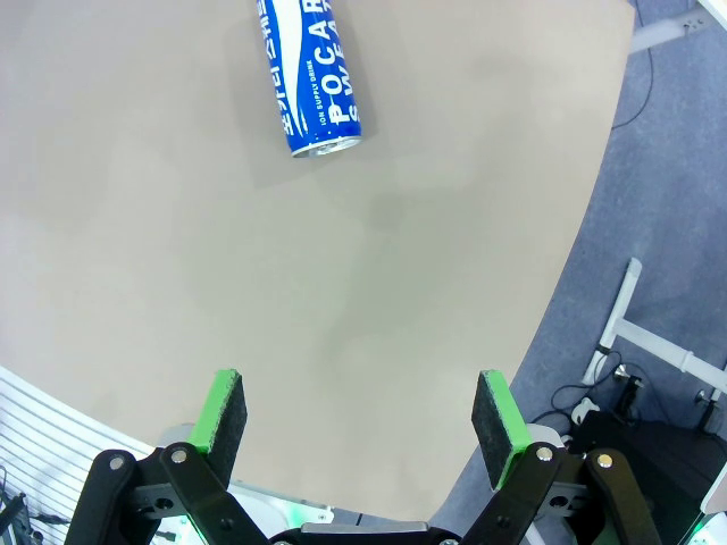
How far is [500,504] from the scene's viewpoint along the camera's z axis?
0.074 meters

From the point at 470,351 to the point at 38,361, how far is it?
0.418 meters

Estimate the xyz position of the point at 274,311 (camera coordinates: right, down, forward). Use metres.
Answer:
(-0.073, 0.025, 0.327)

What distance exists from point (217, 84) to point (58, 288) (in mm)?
229

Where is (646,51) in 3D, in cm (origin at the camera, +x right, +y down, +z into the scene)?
(107.8, -87.3, 113.7)

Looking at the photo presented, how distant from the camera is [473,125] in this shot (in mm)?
313

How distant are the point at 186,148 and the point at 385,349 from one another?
0.231 m

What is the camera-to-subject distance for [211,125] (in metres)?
0.293

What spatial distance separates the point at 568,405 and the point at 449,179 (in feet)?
4.569

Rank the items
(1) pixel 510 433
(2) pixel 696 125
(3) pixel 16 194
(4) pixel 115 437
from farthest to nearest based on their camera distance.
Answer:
1. (2) pixel 696 125
2. (4) pixel 115 437
3. (3) pixel 16 194
4. (1) pixel 510 433

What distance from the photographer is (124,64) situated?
0.272m

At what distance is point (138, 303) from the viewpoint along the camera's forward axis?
0.314 m

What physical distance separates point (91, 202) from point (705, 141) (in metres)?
1.969

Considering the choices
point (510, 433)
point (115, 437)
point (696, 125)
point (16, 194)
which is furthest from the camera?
point (696, 125)

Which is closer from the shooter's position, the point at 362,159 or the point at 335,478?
the point at 362,159

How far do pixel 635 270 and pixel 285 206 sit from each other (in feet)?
4.630

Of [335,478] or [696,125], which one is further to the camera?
[696,125]

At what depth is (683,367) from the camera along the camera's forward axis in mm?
931

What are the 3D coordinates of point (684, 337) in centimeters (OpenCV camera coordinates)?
(138.0, 24.8, 139.3)

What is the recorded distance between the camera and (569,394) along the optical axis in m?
1.375

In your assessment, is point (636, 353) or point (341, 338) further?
point (636, 353)

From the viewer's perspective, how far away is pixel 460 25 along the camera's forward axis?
295 millimetres

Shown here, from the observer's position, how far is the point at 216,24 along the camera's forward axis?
0.902ft
